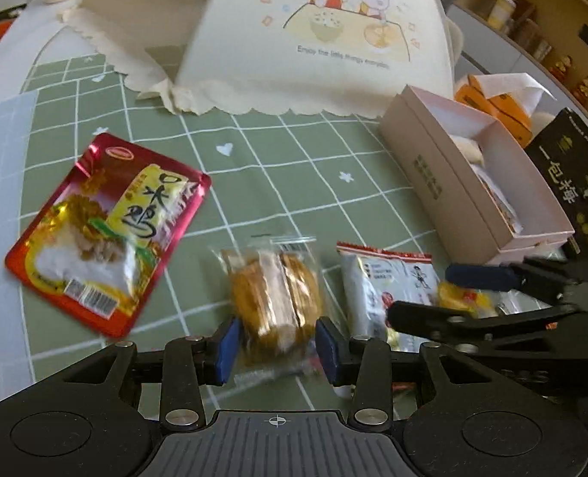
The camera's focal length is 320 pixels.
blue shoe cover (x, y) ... no blue shoe cover in view
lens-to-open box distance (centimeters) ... 29
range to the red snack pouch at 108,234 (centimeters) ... 17
